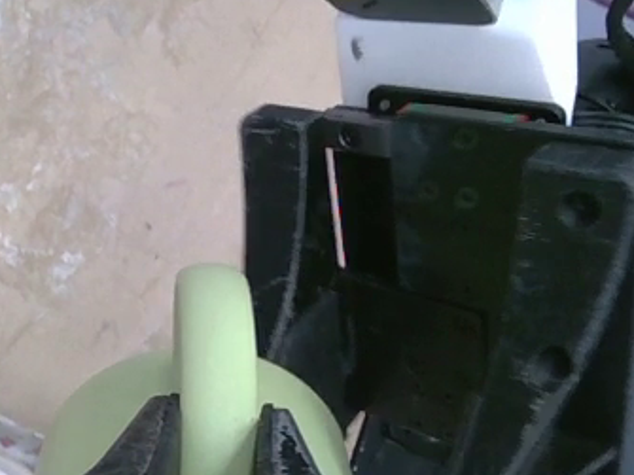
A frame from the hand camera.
Is it the case that the point at 602,405 lies farther from the camera than the point at 175,409? Answer in JSON. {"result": true}
From the camera's viewpoint, is the point at 246,457 closer in than the point at 48,265? Answer in JSON. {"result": true}
checking depth order, the point at 209,97 or the point at 432,193 nearer the camera? Answer in JSON. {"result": "point at 432,193"}
What distance separates the point at 175,409 from the point at 38,69? (Unit: cm) Answer in JSON. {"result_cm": 41.2}
